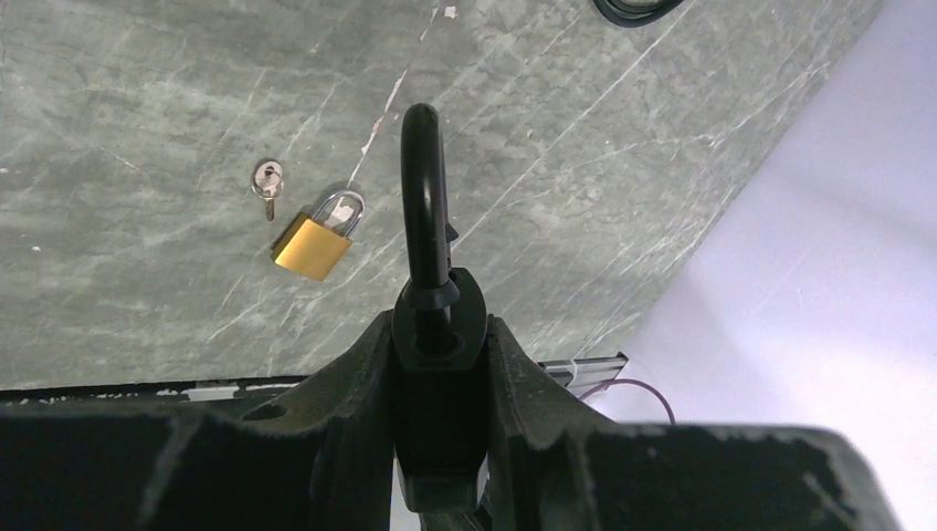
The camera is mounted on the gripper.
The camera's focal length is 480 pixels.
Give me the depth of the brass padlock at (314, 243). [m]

about 0.268m

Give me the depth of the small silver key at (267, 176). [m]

about 0.238m

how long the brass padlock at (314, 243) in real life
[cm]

about 5.7cm

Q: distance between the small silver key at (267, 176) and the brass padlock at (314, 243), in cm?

about 4.6cm

